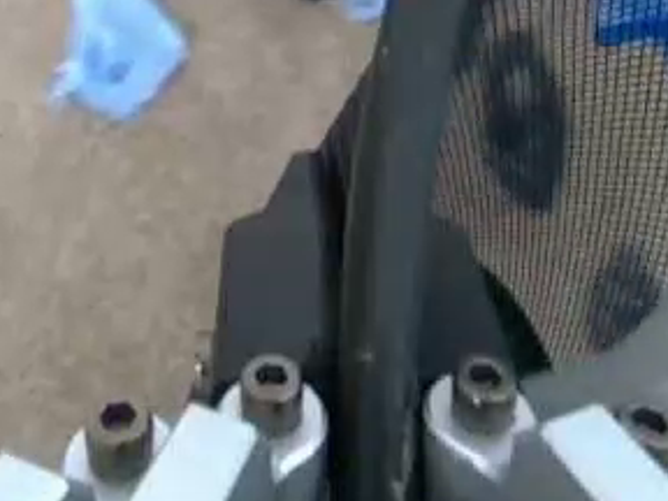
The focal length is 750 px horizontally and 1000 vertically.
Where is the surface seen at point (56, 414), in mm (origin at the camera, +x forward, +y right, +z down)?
(380, -143, 63)

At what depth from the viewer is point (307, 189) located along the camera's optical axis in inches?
4.90

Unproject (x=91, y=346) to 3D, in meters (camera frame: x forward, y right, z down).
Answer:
(0.387, -0.127, 0.038)

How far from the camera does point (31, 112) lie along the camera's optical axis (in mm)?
378

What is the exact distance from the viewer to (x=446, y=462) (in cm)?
8.8

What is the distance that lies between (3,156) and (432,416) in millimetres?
339

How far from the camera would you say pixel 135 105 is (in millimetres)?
397

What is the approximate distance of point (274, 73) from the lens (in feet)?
1.406

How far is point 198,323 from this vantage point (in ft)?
1.344

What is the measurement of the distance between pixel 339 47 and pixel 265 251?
344 mm

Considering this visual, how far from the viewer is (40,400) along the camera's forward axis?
377 millimetres

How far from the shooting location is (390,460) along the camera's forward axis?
93 millimetres

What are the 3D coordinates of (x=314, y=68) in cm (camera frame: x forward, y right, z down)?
(43.8, -1.2, -8.0)

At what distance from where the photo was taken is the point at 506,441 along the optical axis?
0.088 metres
